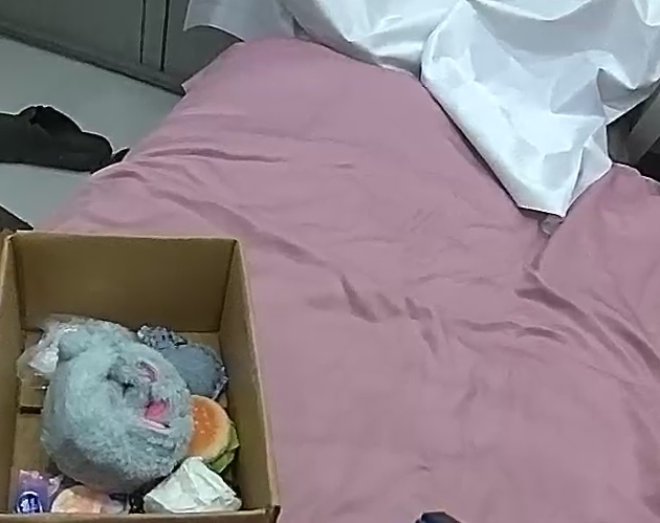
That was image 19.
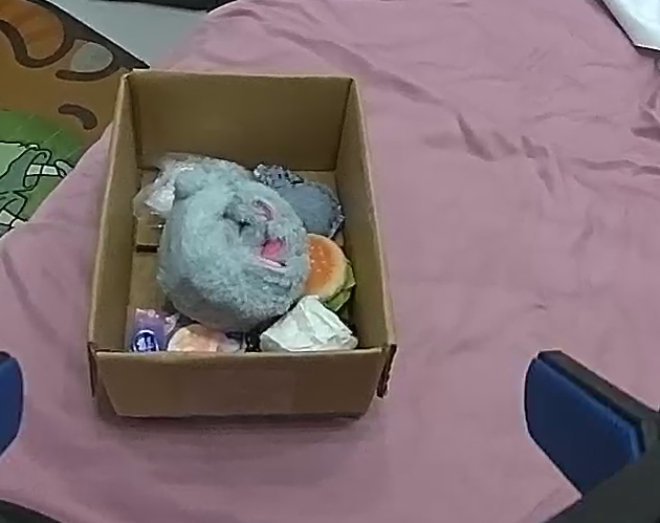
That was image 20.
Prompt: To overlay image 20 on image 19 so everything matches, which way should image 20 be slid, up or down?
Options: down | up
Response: down

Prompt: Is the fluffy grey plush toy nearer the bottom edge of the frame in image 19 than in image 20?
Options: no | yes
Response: yes

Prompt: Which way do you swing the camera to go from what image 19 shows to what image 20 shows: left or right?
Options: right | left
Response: left

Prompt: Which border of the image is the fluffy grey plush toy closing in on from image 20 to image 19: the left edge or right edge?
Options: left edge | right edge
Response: left edge

